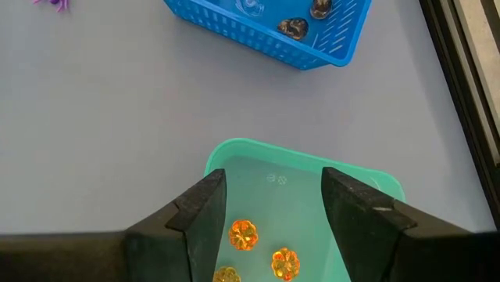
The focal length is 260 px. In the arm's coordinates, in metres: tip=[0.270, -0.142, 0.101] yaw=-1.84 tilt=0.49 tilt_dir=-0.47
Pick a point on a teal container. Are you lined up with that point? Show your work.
Teal container: pixel (273, 173)
Spot straight below the gripper: (248, 179)
Offset right in the image ≈ 0.021 m
Offset up in the image ≈ 0.005 m
Image right, in the arm's axes = (cos(yaw), sin(yaw)) = (cos(-1.84), sin(-1.84)) = (-0.266, -0.964)
Image up, in the arm's axes = (-sin(yaw), cos(yaw)) = (0.964, -0.266)
Move = offset right · image right + offset up · image up = 0.021 · (-0.266, -0.964) + 0.005 · (0.964, -0.266) = (-0.001, -0.022) m
New position = tip + move = (0.270, -0.142) + (-0.001, -0.022) = (0.269, -0.164) m
Length of the move = √((-0.001)² + (-0.022)²) = 0.022 m
Lined up (within 0.02 m)? 0.022 ≥ 0.02, so no
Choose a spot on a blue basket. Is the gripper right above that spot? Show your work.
Blue basket: pixel (244, 19)
Spot straight below the gripper: (248, 179)
Offset right in the image ≈ -0.010 m
Offset up in the image ≈ 0.103 m
Image right, in the arm's axes = (cos(yaw), sin(yaw)) = (cos(-1.84), sin(-1.84)) = (-0.266, -0.964)
Image up, in the arm's axes = (-sin(yaw), cos(yaw)) = (0.964, -0.266)
Move = offset right · image right + offset up · image up = -0.010 · (-0.266, -0.964) + 0.103 · (0.964, -0.266) = (0.102, -0.018) m
New position = tip + move = (0.270, -0.142) + (0.102, -0.018) = (0.372, -0.160) m
Length of the move = √(0.102² + (-0.018)²) = 0.104 m
Lined up (within 0.02 m)? 0.104 ≥ 0.02, so no
